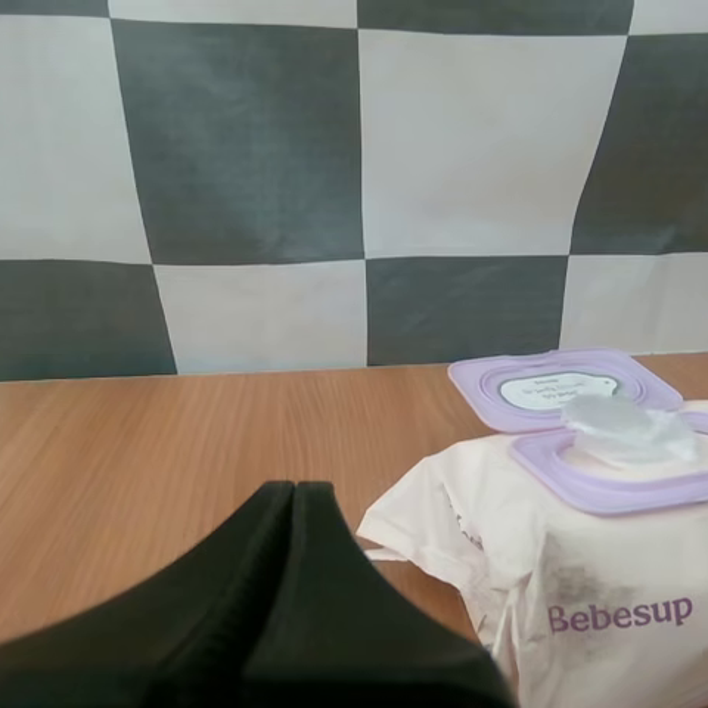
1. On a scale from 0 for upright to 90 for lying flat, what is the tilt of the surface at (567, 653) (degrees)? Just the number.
35
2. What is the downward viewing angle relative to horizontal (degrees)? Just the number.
28
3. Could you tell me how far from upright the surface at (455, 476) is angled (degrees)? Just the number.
50
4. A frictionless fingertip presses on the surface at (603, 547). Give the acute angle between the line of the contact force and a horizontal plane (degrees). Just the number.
69
